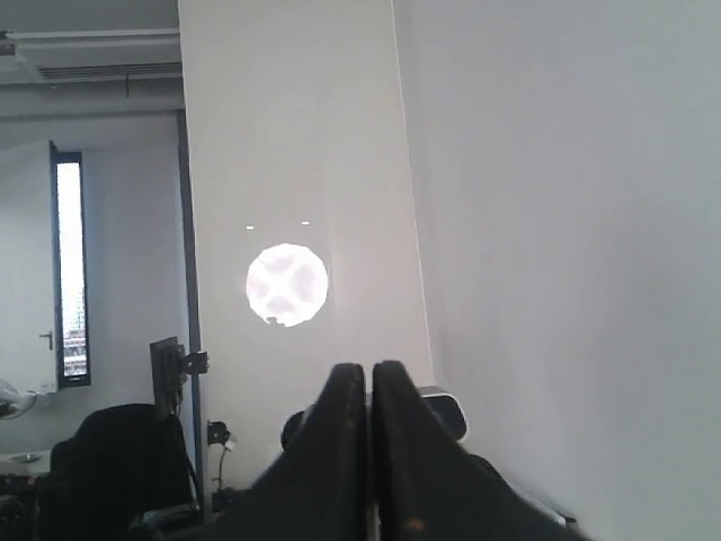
Which is the closer of the two, point <430, 33> or point <167, 424>? Answer in JSON. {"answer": "point <430, 33>"}
Which is the closer of the two, point <597, 191> or point <70, 176>? Answer in JSON. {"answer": "point <597, 191>"}
Which is the closer of the two, point <363, 97> or point <186, 333>? Answer in JSON. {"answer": "point <363, 97>"}
What's the z-distance of point <216, 384> from the camera (m)? Answer in JSON. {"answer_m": 2.04}
Taking depth into account, what's the distance between point <363, 97> and point <597, 191> (m)? Answer in JSON. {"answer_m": 1.31}
What's the spatial distance between point <216, 384> and point <70, 176> (m)? Answer in JSON. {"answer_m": 2.96}
what is distance between point <430, 33> and point <186, 333>
(Unit: m) Answer in JSON. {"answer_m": 3.19}
